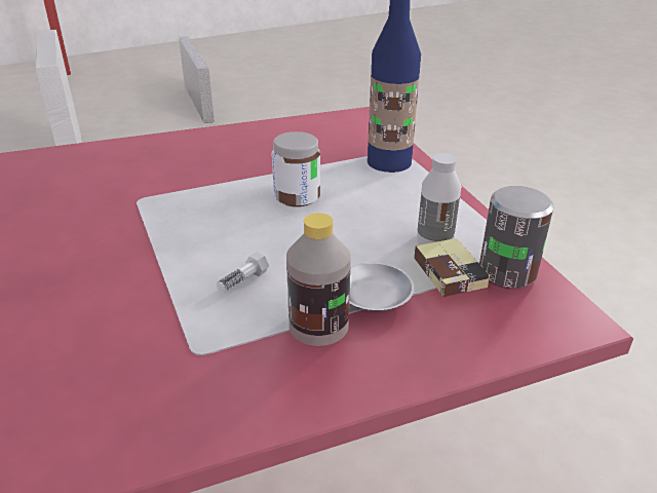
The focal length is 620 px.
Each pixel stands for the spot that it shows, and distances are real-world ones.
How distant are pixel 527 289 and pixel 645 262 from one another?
142.7 centimetres

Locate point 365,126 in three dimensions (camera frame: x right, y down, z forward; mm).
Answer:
(72, -229, 1184)

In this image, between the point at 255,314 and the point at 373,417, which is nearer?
the point at 373,417

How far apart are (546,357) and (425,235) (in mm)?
237

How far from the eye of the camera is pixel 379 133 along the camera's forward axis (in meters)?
0.992

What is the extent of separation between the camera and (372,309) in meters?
0.702

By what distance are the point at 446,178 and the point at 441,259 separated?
0.339 ft

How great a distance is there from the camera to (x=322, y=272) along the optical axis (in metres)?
0.626

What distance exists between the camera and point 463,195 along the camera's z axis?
0.965 meters

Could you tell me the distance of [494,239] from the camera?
0.740 meters

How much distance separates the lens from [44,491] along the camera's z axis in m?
0.537

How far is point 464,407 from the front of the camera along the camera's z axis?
1469mm

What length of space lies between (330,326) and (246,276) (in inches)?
5.89

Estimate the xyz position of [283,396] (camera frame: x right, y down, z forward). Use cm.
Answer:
(-4.4, 15.0, 62.3)

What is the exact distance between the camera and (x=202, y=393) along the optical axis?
62.7cm

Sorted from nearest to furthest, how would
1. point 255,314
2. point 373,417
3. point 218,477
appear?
point 218,477 → point 373,417 → point 255,314

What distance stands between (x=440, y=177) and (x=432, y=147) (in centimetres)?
194.3

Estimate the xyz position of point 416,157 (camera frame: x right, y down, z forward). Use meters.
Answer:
(0.153, -0.155, 1.075)

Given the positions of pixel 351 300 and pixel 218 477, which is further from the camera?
pixel 351 300

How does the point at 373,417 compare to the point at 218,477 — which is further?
the point at 373,417

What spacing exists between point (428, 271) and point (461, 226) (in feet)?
0.452

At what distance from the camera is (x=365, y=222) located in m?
0.893

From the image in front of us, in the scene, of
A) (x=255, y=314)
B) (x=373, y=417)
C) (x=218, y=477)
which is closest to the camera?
(x=218, y=477)
